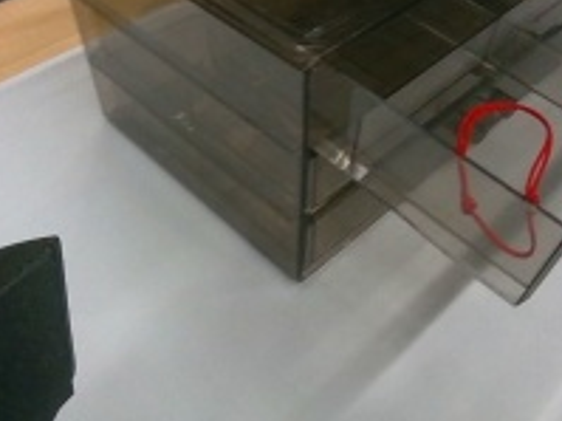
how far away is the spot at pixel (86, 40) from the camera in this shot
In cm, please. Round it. approximately 27 cm
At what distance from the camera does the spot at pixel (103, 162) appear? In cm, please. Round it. approximately 28 cm
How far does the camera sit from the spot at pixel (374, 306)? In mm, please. approximately 237 mm
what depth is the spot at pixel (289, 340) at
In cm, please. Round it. approximately 23 cm
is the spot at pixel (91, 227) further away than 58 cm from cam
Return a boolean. false
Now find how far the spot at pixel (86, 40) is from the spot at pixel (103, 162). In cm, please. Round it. approximately 5 cm
